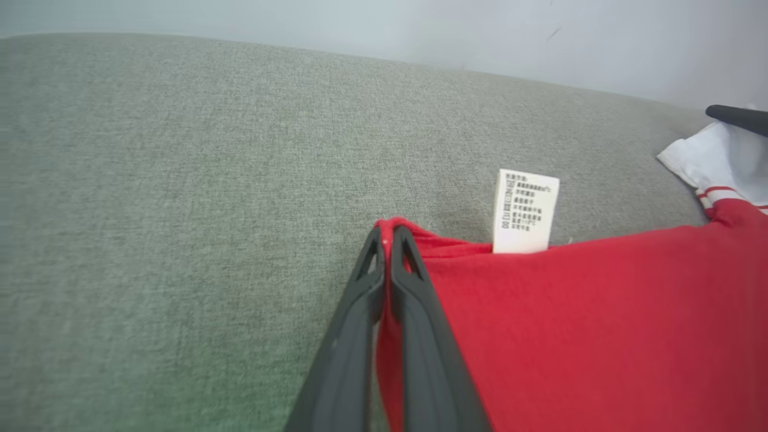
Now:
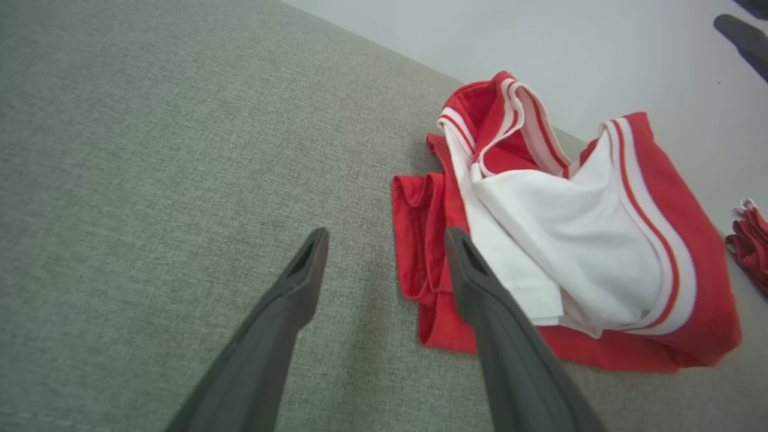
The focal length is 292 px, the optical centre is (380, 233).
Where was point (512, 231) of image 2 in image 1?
out of view
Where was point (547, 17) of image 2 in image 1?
out of view
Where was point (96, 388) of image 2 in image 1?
out of view
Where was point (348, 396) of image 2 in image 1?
out of view
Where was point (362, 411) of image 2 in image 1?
out of view
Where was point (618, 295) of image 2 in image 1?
out of view
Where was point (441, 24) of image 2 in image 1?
out of view
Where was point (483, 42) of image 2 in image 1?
out of view
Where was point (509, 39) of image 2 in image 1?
out of view
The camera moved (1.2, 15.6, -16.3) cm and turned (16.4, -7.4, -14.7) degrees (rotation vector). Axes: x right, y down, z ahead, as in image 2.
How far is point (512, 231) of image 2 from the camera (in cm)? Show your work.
In image 1: out of view, so can't triangulate
Estimated depth ≈ 14.2 cm
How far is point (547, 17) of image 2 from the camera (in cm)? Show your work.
In image 1: out of view, so can't triangulate
Estimated depth ≈ 46.2 cm
